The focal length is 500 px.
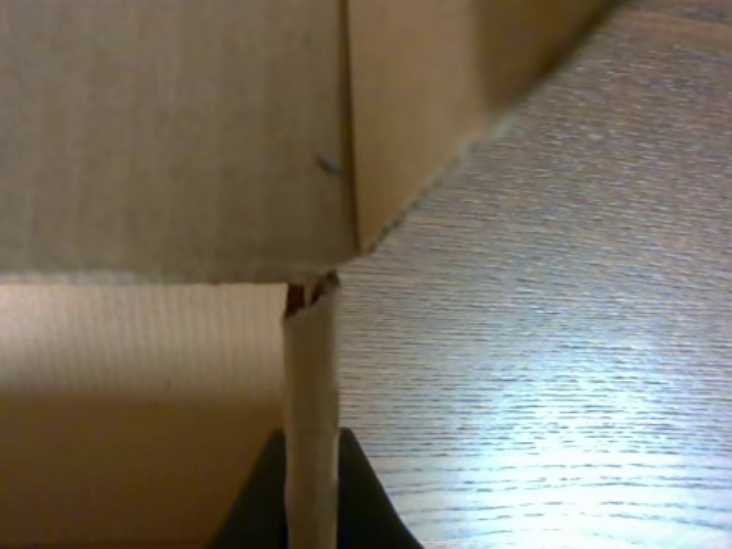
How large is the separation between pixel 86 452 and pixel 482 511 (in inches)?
5.41

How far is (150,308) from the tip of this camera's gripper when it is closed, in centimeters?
7.6

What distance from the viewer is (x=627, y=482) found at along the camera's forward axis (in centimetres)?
18.3

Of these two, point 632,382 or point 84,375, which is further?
point 632,382

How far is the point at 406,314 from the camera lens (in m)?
0.152

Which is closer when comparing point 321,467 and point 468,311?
point 321,467

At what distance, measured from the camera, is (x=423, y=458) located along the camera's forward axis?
16.9 centimetres

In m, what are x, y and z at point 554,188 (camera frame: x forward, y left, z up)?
(0.146, -0.053, 0.025)

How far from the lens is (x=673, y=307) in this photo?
0.163 metres

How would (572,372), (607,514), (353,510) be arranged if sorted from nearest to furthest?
(353,510) < (572,372) < (607,514)

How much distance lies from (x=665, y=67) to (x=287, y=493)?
144 mm

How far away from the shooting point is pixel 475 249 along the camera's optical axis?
14.8 cm

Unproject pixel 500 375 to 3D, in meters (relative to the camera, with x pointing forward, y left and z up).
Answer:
(0.163, -0.043, -0.033)

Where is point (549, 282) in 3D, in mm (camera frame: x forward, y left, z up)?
(155, -55, -3)

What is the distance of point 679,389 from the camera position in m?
0.173

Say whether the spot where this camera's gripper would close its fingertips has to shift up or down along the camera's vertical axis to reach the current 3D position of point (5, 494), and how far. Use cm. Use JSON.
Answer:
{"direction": "down", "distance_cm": 3.9}

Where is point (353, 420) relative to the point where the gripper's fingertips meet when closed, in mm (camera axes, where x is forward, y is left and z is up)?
(67, -5, -13)

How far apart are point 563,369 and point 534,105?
0.272ft

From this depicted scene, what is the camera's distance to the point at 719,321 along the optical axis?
0.545ft

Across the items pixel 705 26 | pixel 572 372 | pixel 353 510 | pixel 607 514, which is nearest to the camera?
pixel 353 510

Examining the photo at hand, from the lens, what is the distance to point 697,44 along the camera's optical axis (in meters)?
0.138

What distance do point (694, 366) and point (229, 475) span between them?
0.516ft

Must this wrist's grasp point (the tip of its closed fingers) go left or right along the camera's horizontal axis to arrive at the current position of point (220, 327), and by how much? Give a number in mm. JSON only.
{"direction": "left", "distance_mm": 35}

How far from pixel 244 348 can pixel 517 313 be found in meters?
0.085

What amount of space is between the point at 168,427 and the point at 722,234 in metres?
0.180

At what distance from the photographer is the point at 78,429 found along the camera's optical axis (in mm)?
150
